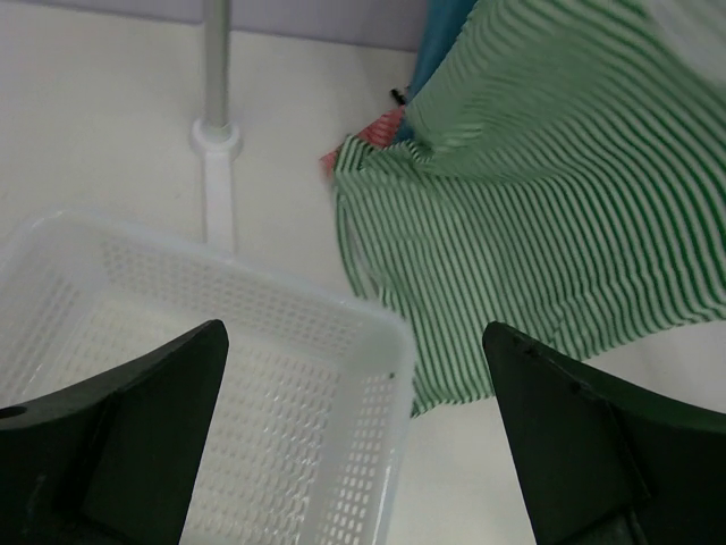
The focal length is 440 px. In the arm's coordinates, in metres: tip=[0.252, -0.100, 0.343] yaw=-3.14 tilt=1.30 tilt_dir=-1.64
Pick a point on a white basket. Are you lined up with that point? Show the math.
White basket: at (301, 460)
Spot straight below the gripper: (277, 426)
Offset right in the picture ≈ 0.026 m
Offset up in the picture ≈ -0.031 m
Picture right, in the arm's axes = (cos(yaw), sin(yaw)) = (cos(-3.14), sin(-3.14)) = (-1.000, -0.002)
Picture up, in the arm's axes = (-sin(yaw), cos(yaw)) = (0.002, -1.000)
Move = offset right × picture right + offset up × picture up = 0.026 × (-1.000, -0.002) + (-0.031) × (0.002, -1.000) = (-0.026, 0.031) m
Goal = tip + move = (0.252, -0.100) + (-0.026, 0.031) = (0.226, -0.069) m
Distance to move = √((-0.026)² + 0.031²) = 0.040 m
Lined up (within 0.02 m)? 0.040 ≥ 0.02, so no
